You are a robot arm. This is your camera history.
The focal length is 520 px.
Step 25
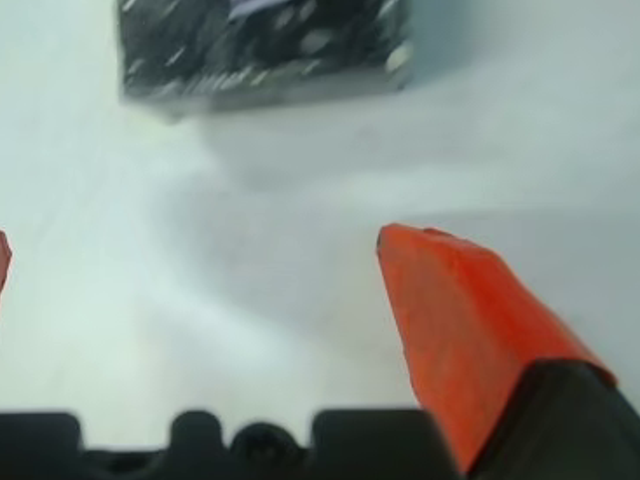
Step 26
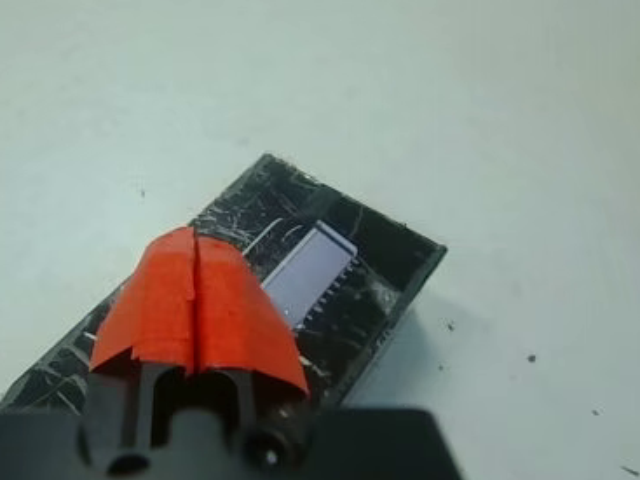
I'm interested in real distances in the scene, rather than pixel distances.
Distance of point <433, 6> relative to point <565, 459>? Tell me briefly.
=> distance from point <565, 459> to point <433, 6> is roughly 215mm
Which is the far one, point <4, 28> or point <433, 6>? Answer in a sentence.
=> Looking at point <4, 28> and point <433, 6>, the one further back is point <433, 6>.
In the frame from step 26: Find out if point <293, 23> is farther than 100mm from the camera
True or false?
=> True
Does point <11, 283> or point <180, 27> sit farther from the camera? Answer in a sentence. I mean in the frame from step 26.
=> From the camera's viewpoint, the farther of point <11, 283> and point <180, 27> is point <180, 27>.
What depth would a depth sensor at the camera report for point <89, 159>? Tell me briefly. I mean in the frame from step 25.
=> The estimated depth of point <89, 159> from the camera is 142mm.
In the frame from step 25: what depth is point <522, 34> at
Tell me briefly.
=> The camera sees point <522, 34> at a depth of 125mm.
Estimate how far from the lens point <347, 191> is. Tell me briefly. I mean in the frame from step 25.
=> The distance between the lens and point <347, 191> is 131mm.
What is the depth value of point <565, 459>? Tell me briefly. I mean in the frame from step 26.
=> The image puts point <565, 459> at a depth of 144mm.
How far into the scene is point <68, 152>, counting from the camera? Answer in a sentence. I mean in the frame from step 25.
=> Seen from the camera, point <68, 152> lies at a depth of 144mm.
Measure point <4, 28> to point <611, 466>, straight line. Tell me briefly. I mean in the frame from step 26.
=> A string stretched from point <4, 28> to point <611, 466> would measure 269mm.
